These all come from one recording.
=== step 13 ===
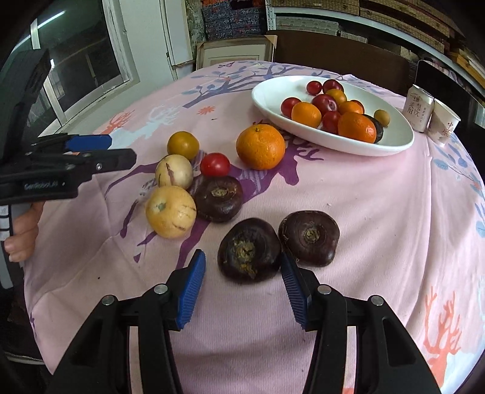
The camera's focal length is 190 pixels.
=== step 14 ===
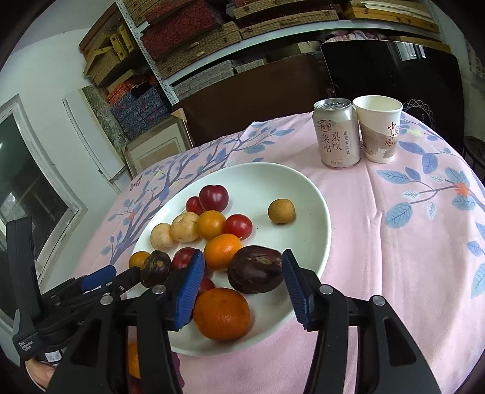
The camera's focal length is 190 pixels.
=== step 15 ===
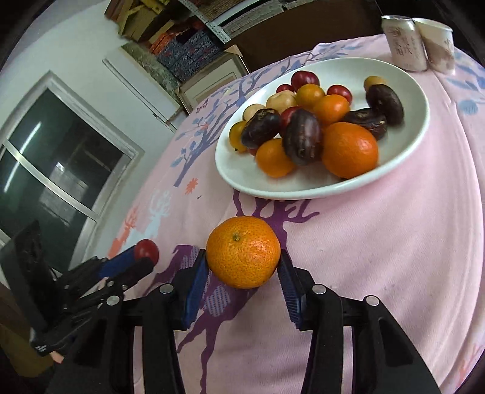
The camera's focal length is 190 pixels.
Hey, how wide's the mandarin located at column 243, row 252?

1.8 inches

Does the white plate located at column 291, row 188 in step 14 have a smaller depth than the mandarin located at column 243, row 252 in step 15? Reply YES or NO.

NO

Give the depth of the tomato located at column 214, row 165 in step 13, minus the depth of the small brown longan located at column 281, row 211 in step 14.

-1.2 inches

